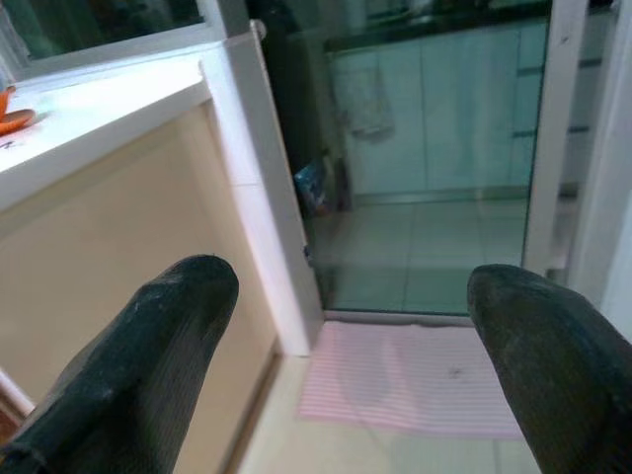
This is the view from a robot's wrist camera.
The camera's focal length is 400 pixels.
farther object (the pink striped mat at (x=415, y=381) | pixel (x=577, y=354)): pink striped mat at (x=415, y=381)
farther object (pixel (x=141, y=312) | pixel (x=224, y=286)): pixel (x=224, y=286)
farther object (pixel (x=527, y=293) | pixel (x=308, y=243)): pixel (x=308, y=243)
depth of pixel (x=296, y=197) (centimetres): 106.9
